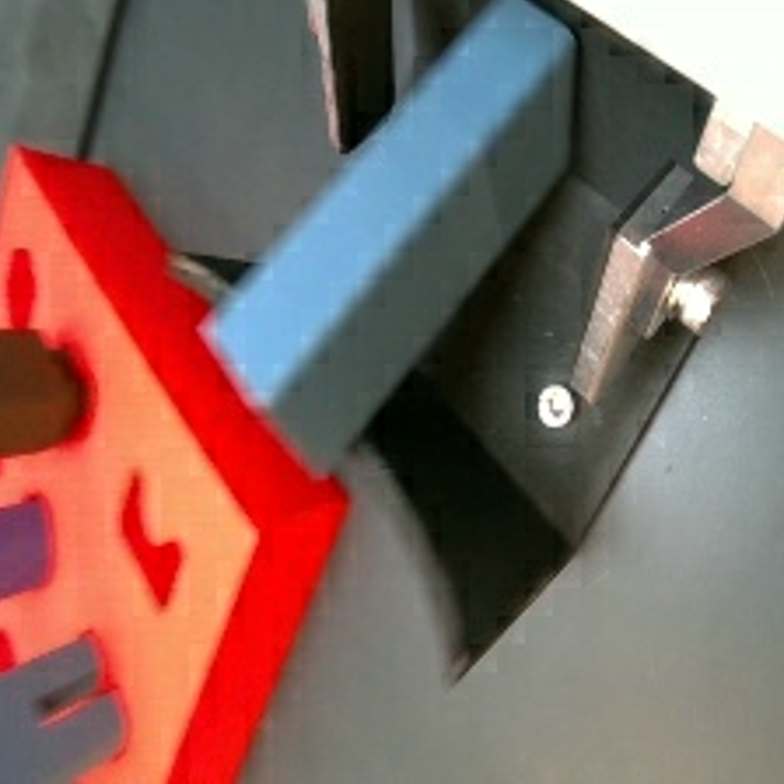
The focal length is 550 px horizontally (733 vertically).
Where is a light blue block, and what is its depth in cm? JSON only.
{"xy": [351, 295], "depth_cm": 11.9}
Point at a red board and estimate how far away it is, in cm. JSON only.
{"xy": [194, 547], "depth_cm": 20.0}
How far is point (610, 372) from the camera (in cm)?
12.8
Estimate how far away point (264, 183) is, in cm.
25.3
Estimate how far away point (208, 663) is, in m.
0.197
